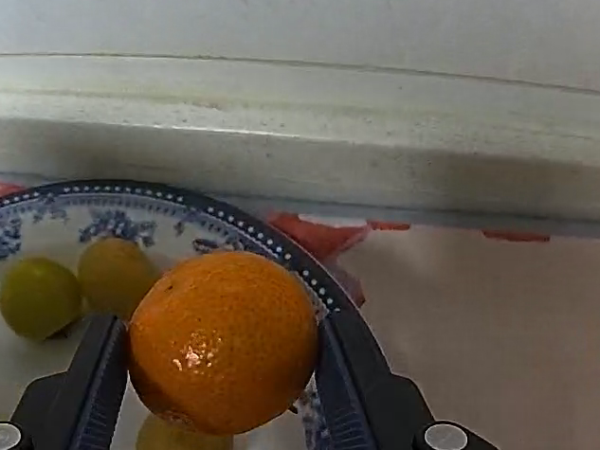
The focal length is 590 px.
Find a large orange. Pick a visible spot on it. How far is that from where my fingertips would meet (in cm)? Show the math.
Where the fingertips would meet: at (225, 331), depth ≈ 12.9 cm
Large orange: at (225, 332), depth ≈ 10.3 cm
Ahead = object depth − fingertip depth = 10.3 − 12.9 = -2.6 cm
Right of the fingertips ≈ 0.0 cm
Down from the fingertips ≈ -0.7 cm
Distance = √(ahead² + right² + down²) = √((-2.6)² + 0.0² + (-0.7)²) = 2.7 cm
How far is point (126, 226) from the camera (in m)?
0.21
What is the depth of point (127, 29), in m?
0.19
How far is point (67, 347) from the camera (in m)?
0.19
